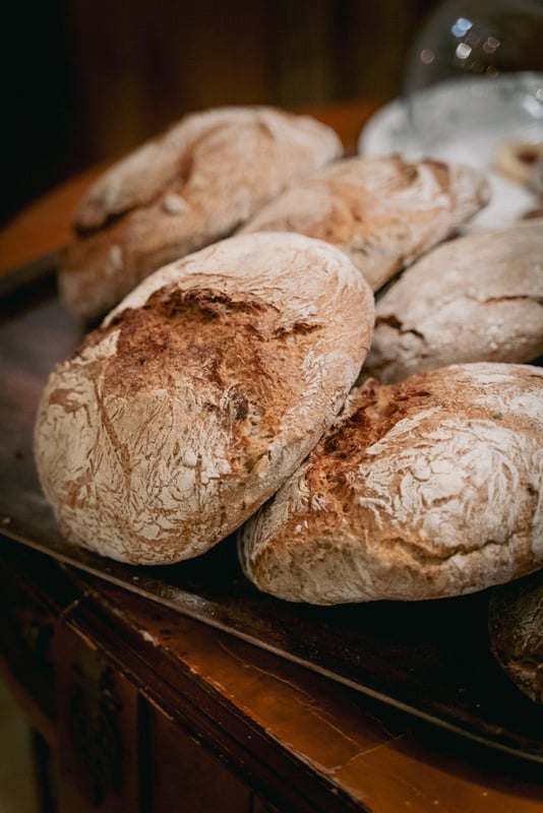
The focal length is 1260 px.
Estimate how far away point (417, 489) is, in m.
0.663
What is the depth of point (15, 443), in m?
0.909
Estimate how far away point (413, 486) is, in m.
0.665
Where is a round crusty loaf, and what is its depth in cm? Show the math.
Location: (199, 395)
Edge pixels: (62, 529), (343, 255)
Apparent size = √((343 - 62)² + (529 - 255)²) = 392 px
True size ≈ 23.0 cm
Depth = focal length · true size / apparent size = 1260 · 23.0 / 392 = 73.9 cm
